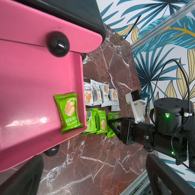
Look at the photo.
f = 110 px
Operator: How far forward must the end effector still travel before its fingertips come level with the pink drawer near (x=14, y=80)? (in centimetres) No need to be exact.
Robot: Approx. 11 cm.
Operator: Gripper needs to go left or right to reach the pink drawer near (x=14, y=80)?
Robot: Left, I think.
